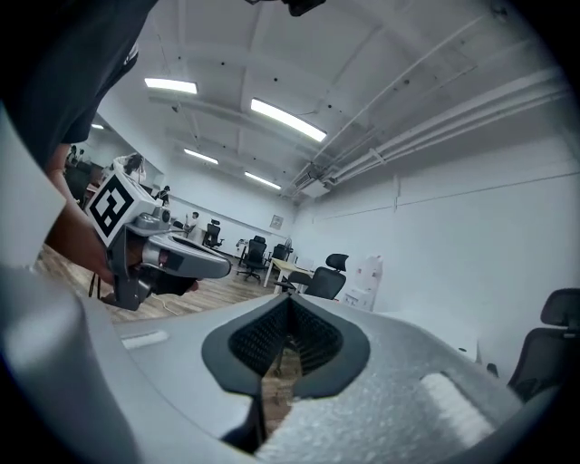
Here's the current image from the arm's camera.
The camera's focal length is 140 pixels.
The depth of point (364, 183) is 2.39 m.
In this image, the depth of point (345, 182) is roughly 3.02 m.
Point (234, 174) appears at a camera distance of 4.44 m.
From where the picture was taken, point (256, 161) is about 3.78 m away.
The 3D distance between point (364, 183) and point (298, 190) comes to 2.07 m.
